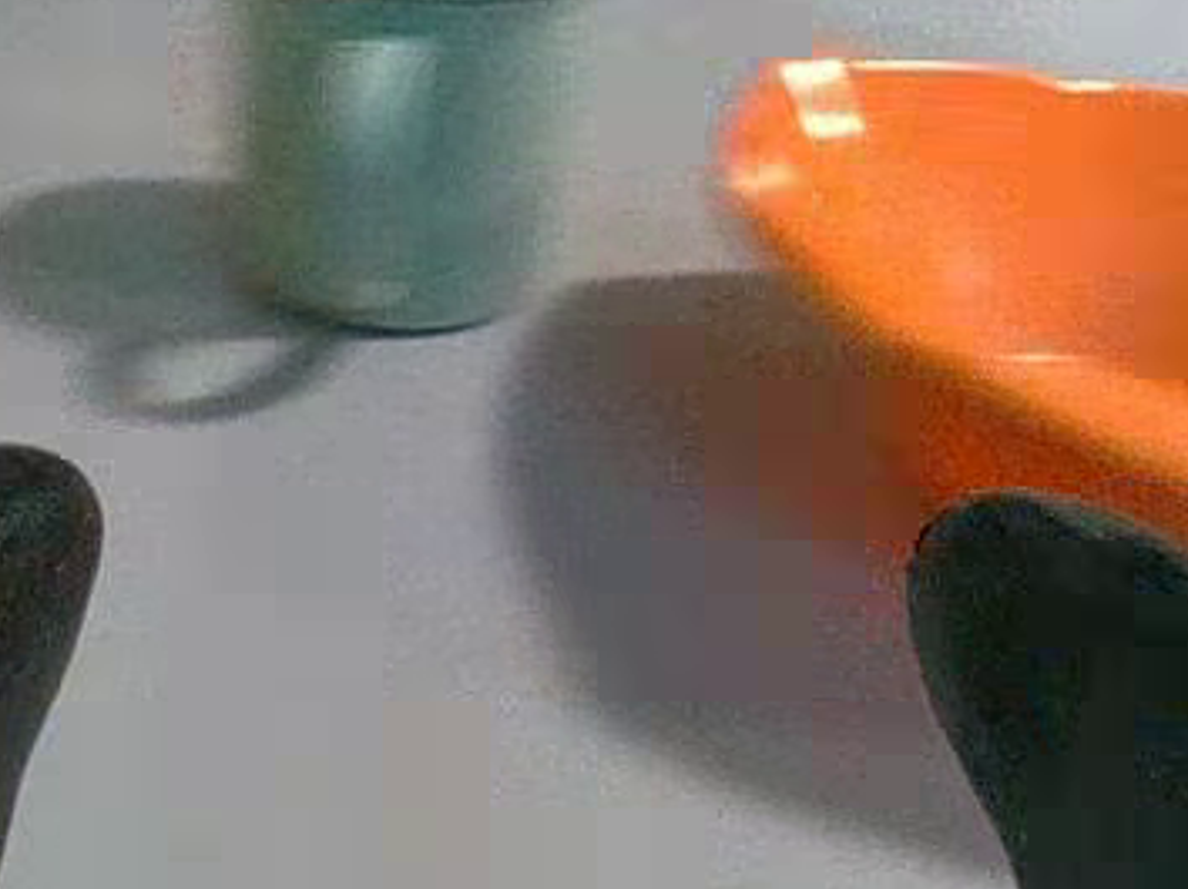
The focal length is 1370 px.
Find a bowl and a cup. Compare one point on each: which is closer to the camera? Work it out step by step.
Bowl: at (1162, 306), depth ≈ 31.5 cm
Cup: at (401, 88), depth ≈ 28.1 cm
Depths: 28.1 < 31.5
Closer to the camera: cup
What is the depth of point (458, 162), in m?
0.295
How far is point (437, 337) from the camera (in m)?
0.318
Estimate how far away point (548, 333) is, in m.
0.322
